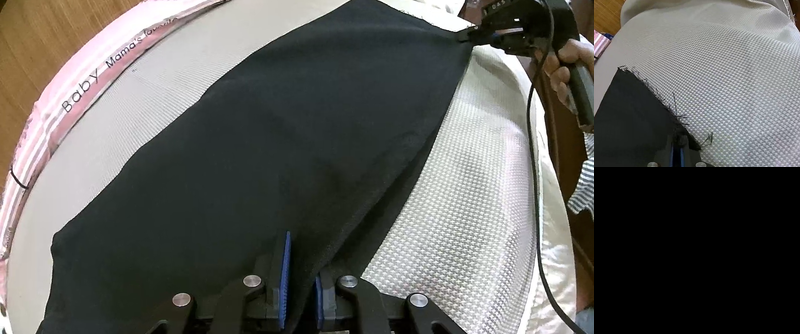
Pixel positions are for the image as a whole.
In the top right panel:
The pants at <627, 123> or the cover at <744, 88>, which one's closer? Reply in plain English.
The cover, I think.
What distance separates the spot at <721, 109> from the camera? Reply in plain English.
12.8 cm, roughly.
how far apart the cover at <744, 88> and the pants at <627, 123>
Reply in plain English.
That's roughly 14.8 cm.
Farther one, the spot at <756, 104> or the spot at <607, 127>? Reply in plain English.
Probably the spot at <607, 127>.
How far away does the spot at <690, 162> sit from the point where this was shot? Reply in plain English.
7.4 cm from the camera.
